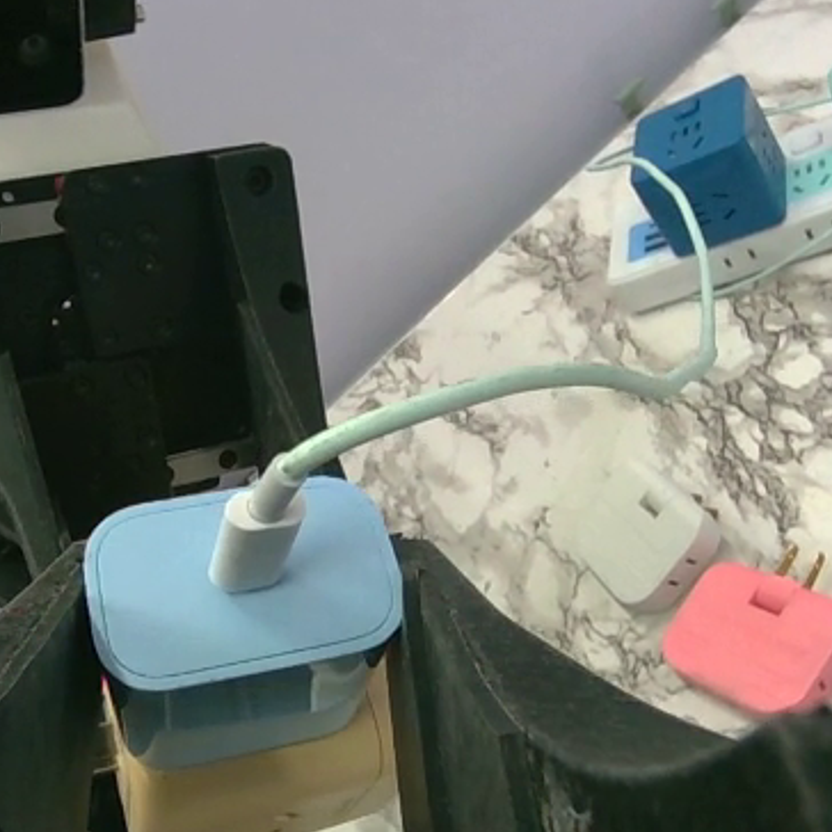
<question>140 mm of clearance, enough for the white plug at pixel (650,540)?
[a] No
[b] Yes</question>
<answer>b</answer>
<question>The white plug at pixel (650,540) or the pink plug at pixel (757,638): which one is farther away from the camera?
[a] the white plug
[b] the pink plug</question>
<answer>a</answer>
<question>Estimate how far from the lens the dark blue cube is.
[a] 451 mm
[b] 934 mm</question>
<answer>a</answer>
